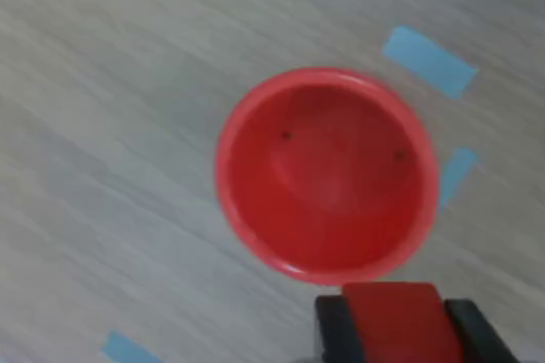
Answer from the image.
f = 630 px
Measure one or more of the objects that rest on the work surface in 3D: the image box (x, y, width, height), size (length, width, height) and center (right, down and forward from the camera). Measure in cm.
red bowl: [216, 68, 223, 217]; [9.2, 9.1, 7.3]; [2.9, -1.2, 30.1] cm

